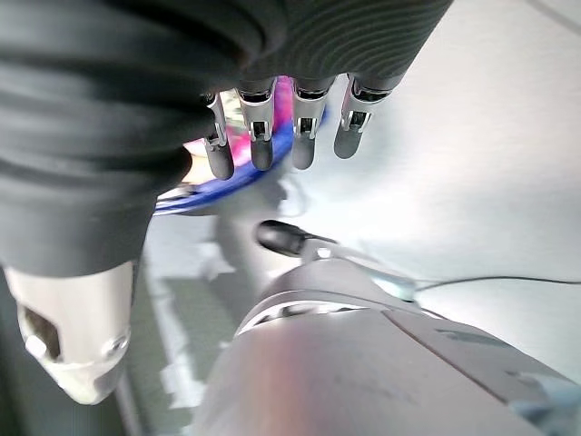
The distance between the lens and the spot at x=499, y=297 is 24.9 inches.
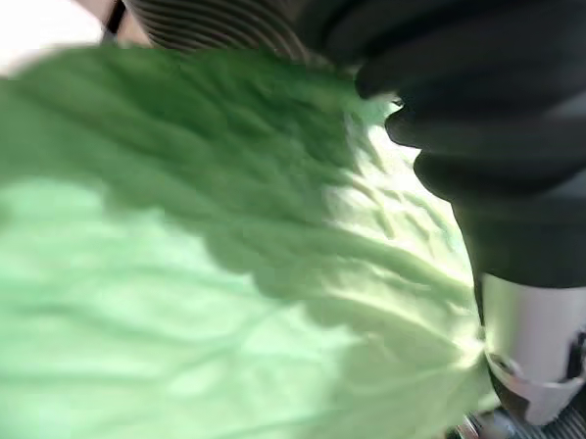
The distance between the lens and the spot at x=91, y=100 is 3.1 inches.
